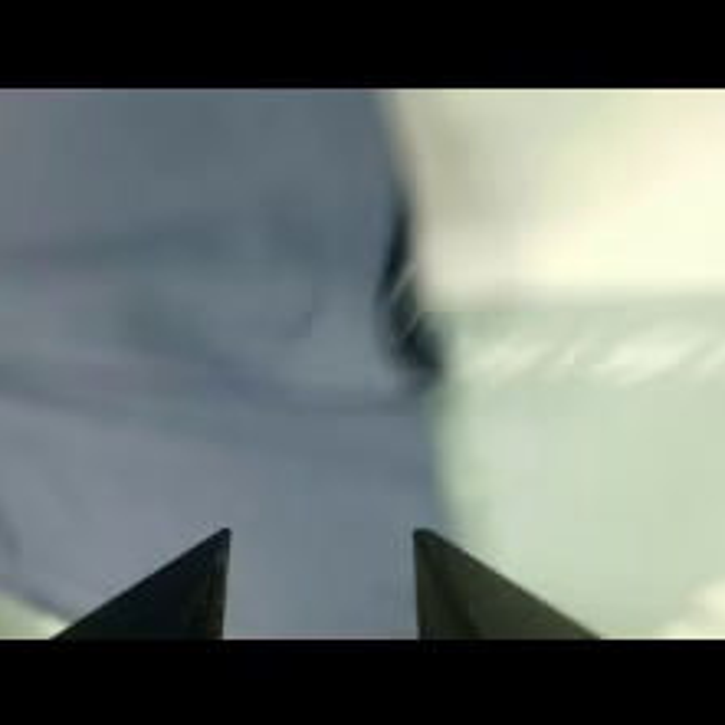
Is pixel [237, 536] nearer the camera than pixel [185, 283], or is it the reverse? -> Pixel [185, 283].
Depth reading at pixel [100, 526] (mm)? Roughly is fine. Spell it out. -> Three hundred eighty-seven millimetres.
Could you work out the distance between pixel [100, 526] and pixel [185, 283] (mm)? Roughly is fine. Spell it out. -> One hundred seventy-seven millimetres.
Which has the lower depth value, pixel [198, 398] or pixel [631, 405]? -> Pixel [631, 405].
